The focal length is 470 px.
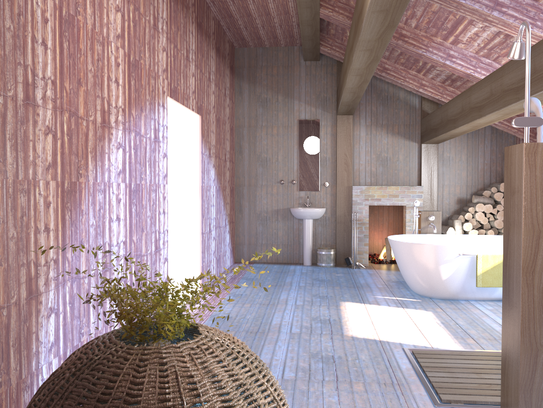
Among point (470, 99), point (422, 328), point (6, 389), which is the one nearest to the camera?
point (6, 389)

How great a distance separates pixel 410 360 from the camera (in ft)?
11.2

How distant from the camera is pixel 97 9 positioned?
313 centimetres

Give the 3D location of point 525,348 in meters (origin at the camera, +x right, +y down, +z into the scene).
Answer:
(1.29, 0.73, 2.39)

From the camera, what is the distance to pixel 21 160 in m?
2.35

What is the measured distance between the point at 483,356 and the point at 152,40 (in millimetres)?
3735

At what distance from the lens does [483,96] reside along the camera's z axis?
4813 millimetres

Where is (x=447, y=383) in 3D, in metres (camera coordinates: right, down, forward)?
(1.13, 1.14, 3.00)

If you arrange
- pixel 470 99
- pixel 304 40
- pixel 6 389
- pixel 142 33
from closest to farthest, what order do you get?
pixel 6 389, pixel 142 33, pixel 470 99, pixel 304 40

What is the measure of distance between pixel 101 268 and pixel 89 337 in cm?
45

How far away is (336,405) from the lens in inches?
107

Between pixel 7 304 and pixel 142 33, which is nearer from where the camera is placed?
pixel 7 304

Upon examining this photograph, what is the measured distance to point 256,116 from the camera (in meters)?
7.95

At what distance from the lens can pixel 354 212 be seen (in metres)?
7.49

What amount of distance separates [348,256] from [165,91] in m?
4.47

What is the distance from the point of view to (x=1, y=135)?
220cm

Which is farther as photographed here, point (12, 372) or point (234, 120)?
point (234, 120)

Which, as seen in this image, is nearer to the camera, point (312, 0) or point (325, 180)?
point (312, 0)

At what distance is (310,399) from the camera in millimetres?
2783

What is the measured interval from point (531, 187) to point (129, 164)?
9.02ft

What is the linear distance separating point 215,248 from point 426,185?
3.58 metres

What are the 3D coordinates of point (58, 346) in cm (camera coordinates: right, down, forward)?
(-122, 81, 269)

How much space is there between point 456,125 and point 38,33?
15.6ft
